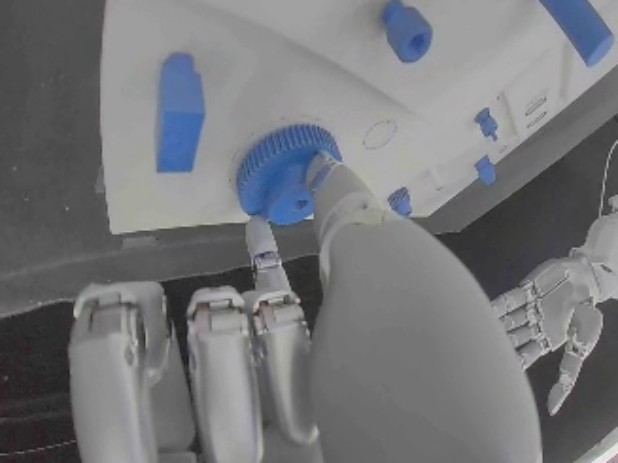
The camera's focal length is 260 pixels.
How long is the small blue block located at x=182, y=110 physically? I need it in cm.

about 3.3 centimeters

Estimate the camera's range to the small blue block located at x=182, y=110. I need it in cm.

about 5.8 centimeters

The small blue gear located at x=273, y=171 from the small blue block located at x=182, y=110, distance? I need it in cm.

about 7.0 centimeters

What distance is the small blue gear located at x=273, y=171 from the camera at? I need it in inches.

about 5.0 inches

